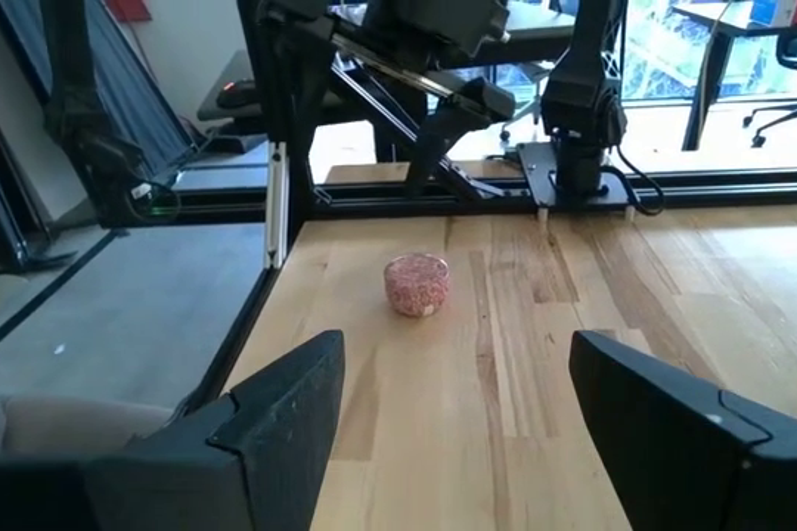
7.8 cm wide hole, the pink holder pass or not
Answer:
Yes.
Estimate depth: the pink holder. (in cm) Roughly is fine.
Answer:
44
